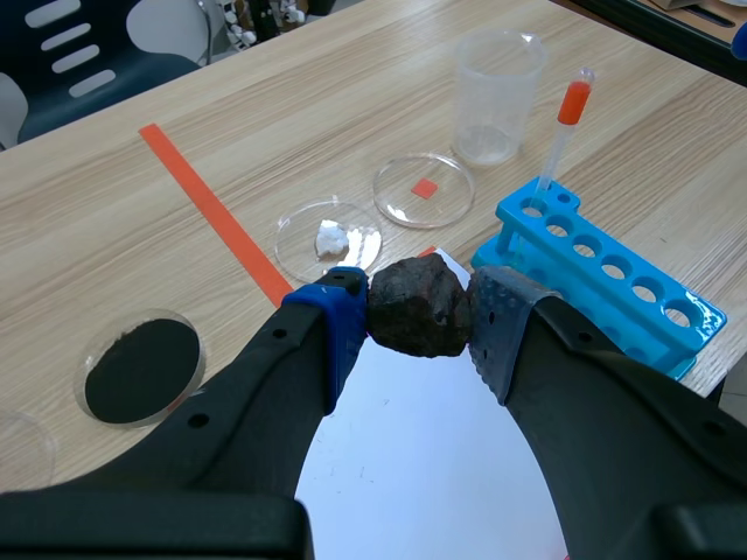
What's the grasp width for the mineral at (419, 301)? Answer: Just about 3.0cm.
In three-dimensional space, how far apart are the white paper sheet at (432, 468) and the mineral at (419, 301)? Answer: About 19.5cm.
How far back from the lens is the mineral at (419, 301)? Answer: Depth: 12.9cm.
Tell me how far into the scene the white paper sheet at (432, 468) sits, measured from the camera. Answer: The camera is 28.8cm from the white paper sheet at (432, 468).
